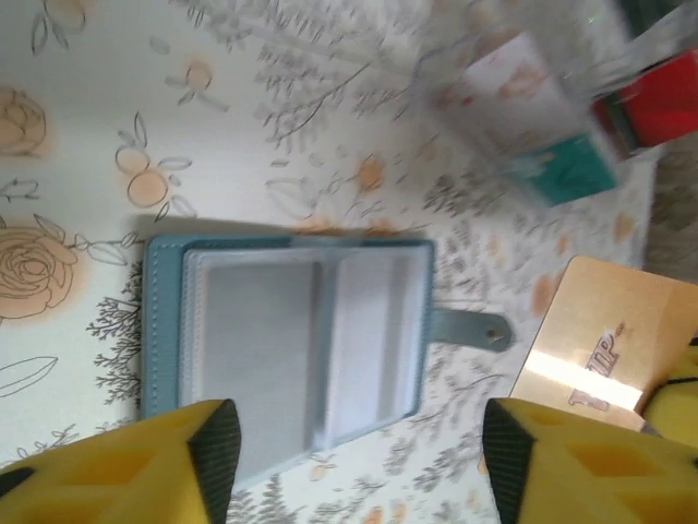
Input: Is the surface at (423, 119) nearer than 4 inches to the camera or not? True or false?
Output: False.
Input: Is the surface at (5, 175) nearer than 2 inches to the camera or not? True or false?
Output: False.
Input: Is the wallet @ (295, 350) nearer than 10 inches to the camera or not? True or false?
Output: True.
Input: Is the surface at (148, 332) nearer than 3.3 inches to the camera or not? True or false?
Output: False.
